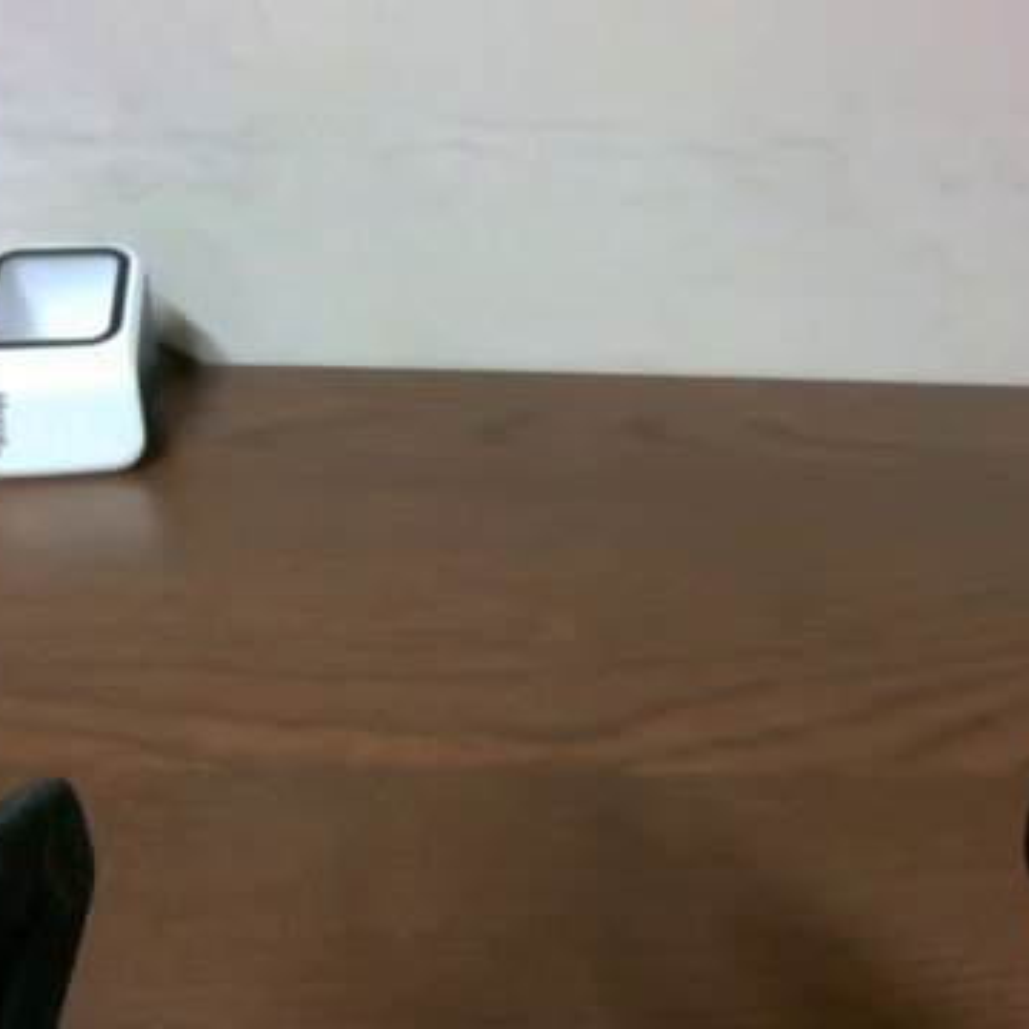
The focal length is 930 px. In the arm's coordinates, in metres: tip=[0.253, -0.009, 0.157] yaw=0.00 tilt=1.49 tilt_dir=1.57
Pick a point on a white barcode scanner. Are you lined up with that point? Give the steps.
White barcode scanner: pixel (52, 355)
Going straight down, the gripper lands: below the picture
Error right in the picture ≈ -0.240 m
Error up in the picture ≈ 0.363 m
Picture right, in the arm's axes = (cos(yaw), sin(yaw)) = (cos(0.00), sin(0.00)) = (1.000, 0.000)
Picture up, in the arm's axes = (-sin(yaw), cos(yaw)) = (0.000, 1.000)
Move = error right × picture right + error up × picture up = -0.240 × (1.000, 0.000) + 0.363 × (0.000, 1.000) = (-0.240, 0.363) m
Goal = tip + move = (0.253, -0.009) + (-0.240, 0.363) = (0.013, 0.354) m
Distance to move = √((-0.240)² + 0.363²) = 0.435 m
Lined up (within 0.02 m)? 0.435 ≥ 0.02, so no
